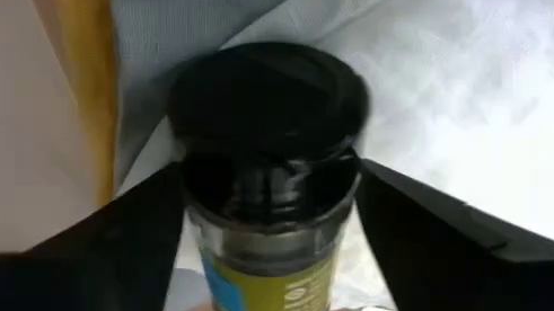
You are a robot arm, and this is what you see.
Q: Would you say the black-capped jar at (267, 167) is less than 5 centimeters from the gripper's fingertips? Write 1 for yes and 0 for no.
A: 1
